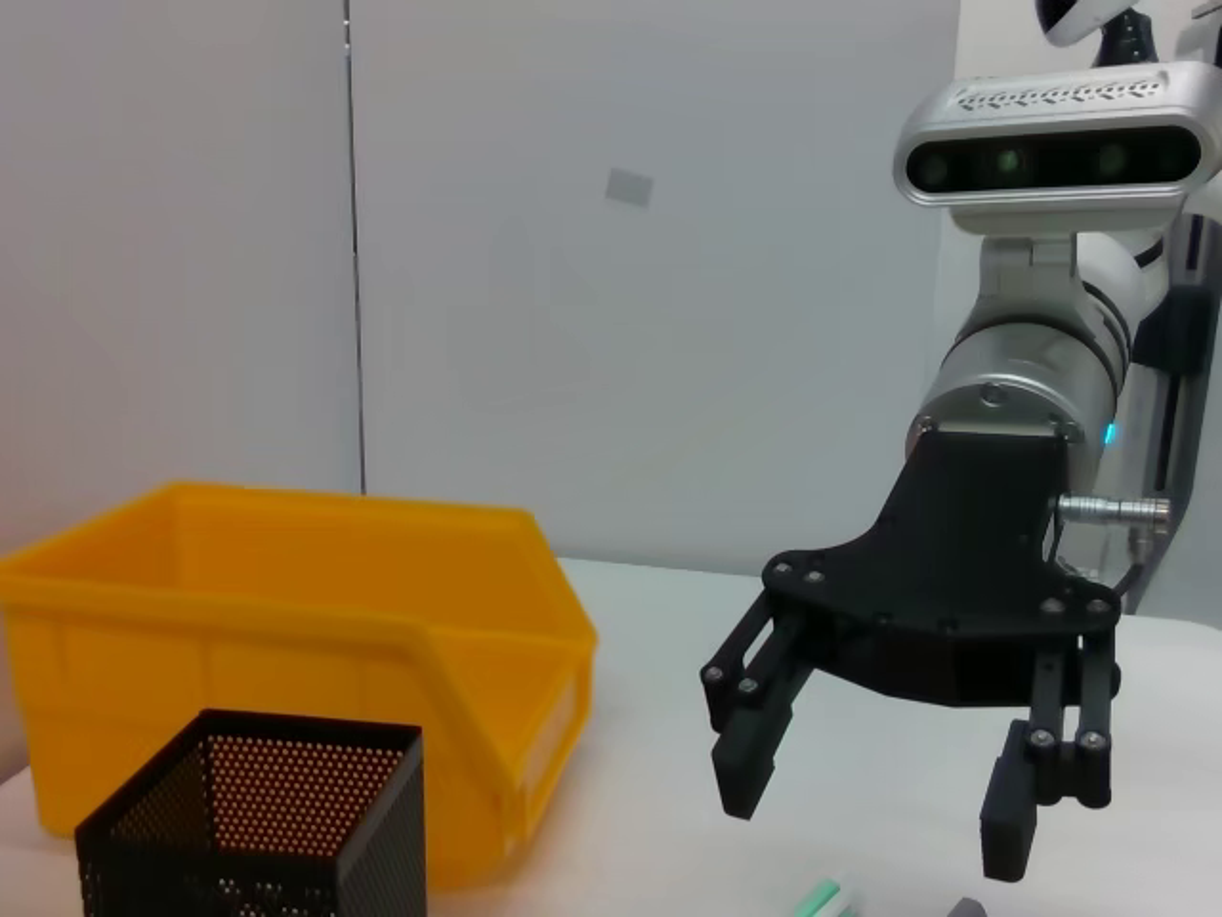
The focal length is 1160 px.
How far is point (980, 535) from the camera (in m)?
0.32
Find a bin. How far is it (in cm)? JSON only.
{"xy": [289, 612], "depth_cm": 41.4}
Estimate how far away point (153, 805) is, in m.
0.33
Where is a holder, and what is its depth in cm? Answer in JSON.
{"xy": [251, 824], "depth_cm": 36.8}
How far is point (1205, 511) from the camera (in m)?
1.85
